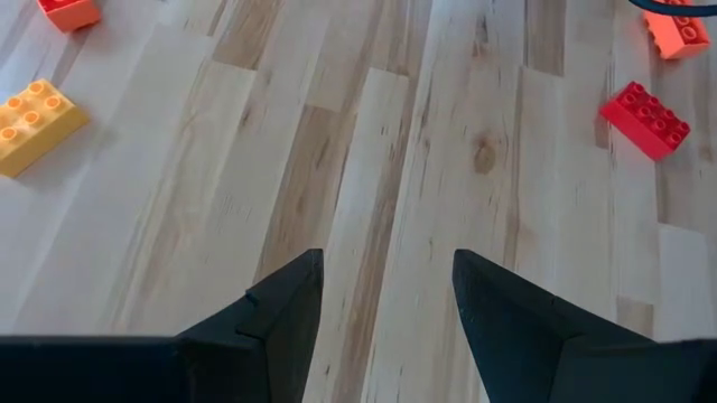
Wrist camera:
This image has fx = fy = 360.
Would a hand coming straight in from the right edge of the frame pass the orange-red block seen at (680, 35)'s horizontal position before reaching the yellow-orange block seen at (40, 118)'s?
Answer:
yes
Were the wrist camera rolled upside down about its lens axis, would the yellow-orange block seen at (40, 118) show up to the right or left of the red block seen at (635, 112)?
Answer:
right
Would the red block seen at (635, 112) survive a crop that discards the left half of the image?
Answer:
yes
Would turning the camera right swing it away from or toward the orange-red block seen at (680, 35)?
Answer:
toward
